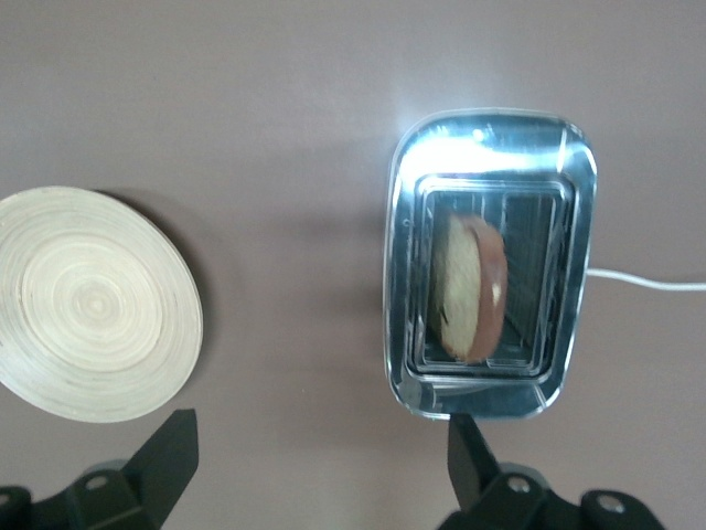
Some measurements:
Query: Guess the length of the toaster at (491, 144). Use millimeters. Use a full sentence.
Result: In the real world, the longest dimension of the toaster at (491, 144) is about 249 mm.
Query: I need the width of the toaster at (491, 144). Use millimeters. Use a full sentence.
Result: From the image, the width of the toaster at (491, 144) is estimated at 159 mm.
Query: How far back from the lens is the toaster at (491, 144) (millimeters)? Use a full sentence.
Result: The depth at the toaster at (491, 144) is 306 mm.
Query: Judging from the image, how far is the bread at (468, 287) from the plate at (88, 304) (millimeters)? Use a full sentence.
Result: The real-world distance between the bread at (468, 287) and the plate at (88, 304) is approximately 492 mm.
